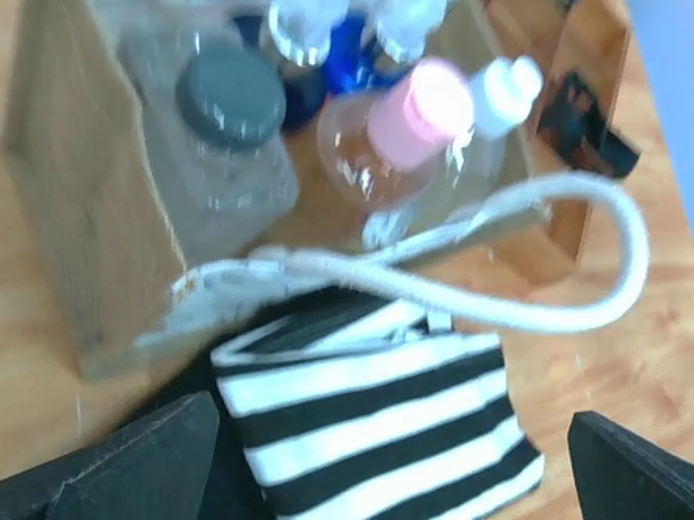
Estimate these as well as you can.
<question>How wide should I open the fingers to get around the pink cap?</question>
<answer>1.1 inches</answer>
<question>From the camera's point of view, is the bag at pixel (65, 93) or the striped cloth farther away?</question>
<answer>The striped cloth</answer>
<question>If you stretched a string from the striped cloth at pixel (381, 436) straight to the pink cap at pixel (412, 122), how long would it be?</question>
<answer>7.7 inches</answer>
